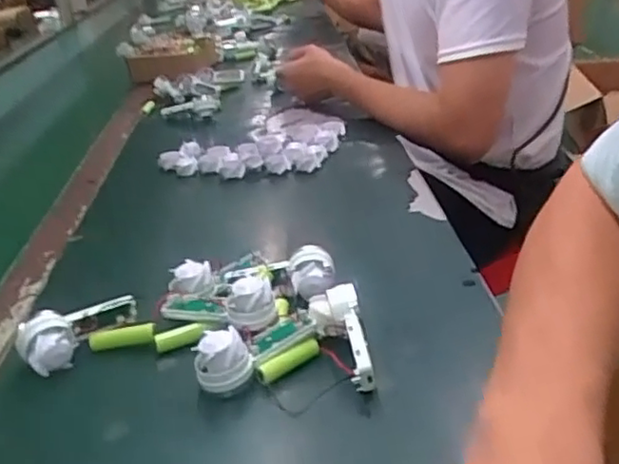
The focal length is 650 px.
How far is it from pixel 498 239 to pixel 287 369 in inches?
25.36

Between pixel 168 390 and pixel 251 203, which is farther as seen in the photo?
pixel 251 203

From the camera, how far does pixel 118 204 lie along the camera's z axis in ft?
2.467

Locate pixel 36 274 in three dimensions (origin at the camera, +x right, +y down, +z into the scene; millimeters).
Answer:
(-268, 41, 633)

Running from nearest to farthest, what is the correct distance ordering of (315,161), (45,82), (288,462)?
(288,462), (315,161), (45,82)

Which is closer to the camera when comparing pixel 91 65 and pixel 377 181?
pixel 377 181

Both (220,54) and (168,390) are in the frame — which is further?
(220,54)

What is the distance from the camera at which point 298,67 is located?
989 mm

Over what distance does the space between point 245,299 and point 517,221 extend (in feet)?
2.160

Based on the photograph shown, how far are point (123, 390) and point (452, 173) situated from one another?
0.676m

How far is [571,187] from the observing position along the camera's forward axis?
409 mm

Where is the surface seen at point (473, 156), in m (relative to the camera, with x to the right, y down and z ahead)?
(0.218, -0.100, 0.872)

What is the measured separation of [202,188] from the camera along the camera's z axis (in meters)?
0.787

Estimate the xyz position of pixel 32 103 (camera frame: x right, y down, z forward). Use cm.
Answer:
(-64.0, -29.8, 149.3)

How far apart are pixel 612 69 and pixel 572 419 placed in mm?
2279

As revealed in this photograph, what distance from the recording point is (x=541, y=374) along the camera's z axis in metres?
0.302

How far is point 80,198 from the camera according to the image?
798mm

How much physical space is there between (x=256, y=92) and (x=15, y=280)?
2.026 feet

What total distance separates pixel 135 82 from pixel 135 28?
427mm

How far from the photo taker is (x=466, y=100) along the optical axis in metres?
0.845

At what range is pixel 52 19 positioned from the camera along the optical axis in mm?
1846

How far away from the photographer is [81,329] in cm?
50.4

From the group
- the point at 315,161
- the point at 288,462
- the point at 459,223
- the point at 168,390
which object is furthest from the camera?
the point at 459,223
